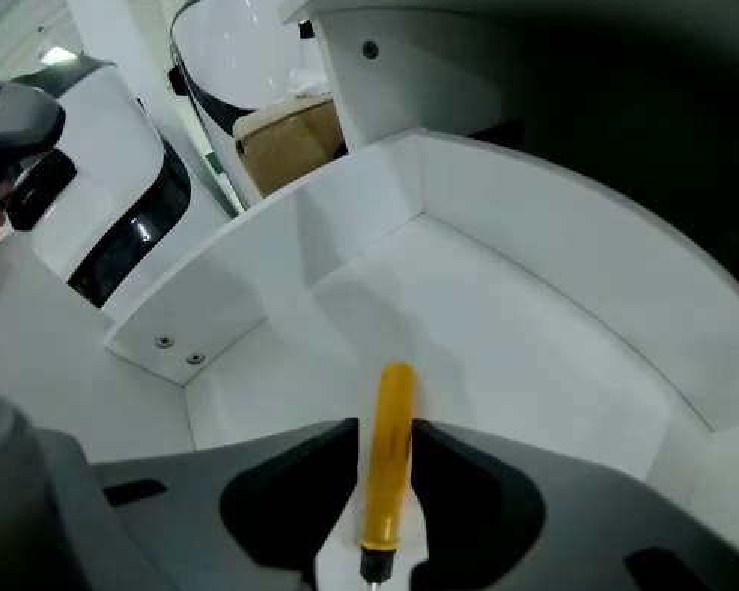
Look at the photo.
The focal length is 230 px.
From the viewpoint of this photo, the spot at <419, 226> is 213 millimetres away.
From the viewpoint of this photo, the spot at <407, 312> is 165 millimetres away.
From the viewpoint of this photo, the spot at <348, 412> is 136 millimetres away.
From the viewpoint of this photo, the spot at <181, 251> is 471 millimetres away.
